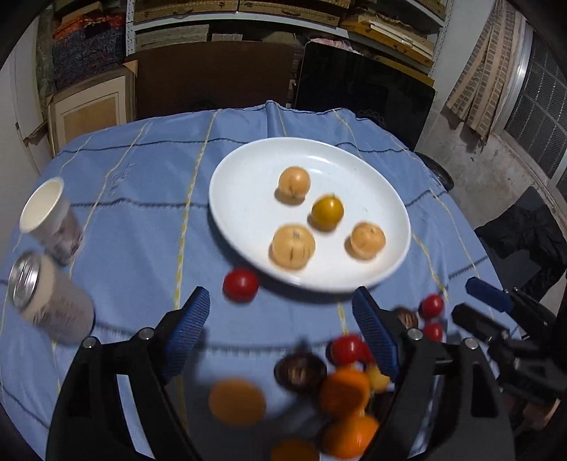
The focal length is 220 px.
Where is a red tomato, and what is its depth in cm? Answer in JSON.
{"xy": [241, 284], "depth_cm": 18.1}
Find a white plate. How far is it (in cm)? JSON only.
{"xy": [248, 220], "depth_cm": 24.8}
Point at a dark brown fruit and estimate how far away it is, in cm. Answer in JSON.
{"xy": [300, 372], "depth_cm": 14.3}
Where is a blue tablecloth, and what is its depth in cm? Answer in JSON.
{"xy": [142, 199], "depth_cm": 24.9}
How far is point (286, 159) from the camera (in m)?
0.321
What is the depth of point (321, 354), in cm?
17.5
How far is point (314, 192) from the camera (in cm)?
29.9
